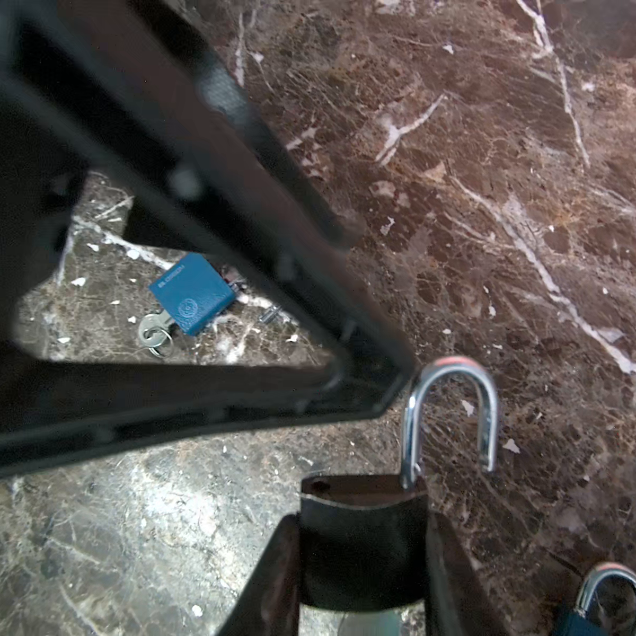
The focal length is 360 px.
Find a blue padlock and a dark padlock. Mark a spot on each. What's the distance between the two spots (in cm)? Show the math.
Blue padlock: pixel (194, 294), depth ≈ 20.2 cm
Dark padlock: pixel (360, 513), depth ≈ 8.1 cm
Difference across the image ≈ 11.0 cm
Depth difference = 20.2 - 8.1 = 12.1 cm
Straight-line distance = √(difference across the image² + depth difference²) = √(11.0² + 12.1²) = 16.4 cm
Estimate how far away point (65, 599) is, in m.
0.176
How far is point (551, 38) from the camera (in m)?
0.261
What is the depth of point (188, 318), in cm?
19.9
